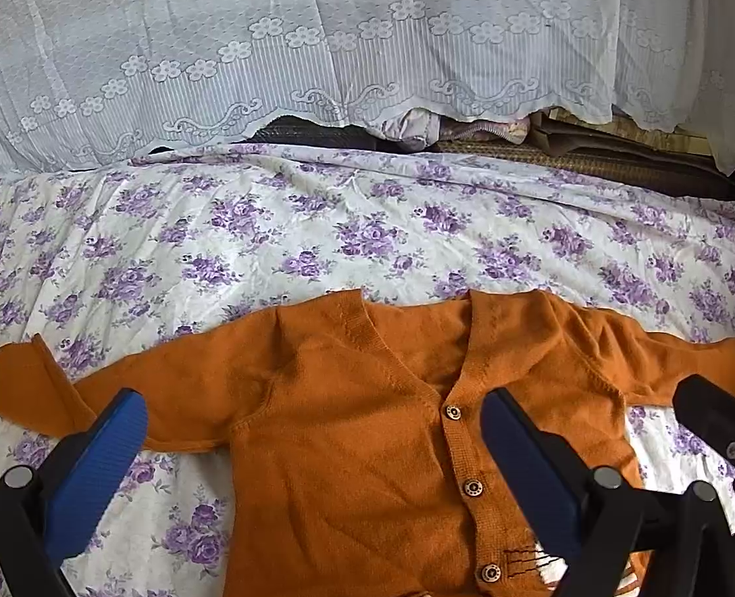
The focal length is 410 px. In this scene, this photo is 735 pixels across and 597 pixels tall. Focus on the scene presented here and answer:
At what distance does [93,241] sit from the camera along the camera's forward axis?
0.412 metres

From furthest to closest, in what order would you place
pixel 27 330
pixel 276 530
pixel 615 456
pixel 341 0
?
pixel 341 0, pixel 27 330, pixel 615 456, pixel 276 530

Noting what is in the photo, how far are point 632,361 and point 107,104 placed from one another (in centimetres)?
82.3

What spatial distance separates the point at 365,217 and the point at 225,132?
1.056 feet

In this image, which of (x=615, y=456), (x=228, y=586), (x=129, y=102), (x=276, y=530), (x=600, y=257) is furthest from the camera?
(x=129, y=102)

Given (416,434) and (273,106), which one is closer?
(416,434)

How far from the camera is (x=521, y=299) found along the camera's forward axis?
365mm

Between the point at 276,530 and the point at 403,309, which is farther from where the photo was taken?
the point at 403,309

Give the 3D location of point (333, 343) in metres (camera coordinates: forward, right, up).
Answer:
(0.325, -0.027, -0.036)

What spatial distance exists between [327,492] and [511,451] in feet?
0.597

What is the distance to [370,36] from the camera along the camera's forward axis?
50.9cm

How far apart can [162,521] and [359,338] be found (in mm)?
210

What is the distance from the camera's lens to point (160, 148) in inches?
23.83

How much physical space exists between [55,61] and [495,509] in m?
0.844

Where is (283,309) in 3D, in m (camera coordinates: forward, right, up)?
(0.347, -0.073, -0.010)

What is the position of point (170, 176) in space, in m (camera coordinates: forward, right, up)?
(0.501, -0.274, 0.172)

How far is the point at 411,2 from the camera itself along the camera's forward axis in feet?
1.534

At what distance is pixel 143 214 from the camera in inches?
17.42

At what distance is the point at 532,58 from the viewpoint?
0.492m

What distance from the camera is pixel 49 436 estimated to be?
0.229 meters

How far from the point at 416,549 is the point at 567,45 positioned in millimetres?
645

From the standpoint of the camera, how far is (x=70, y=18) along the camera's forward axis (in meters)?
0.404

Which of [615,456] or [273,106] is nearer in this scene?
[615,456]
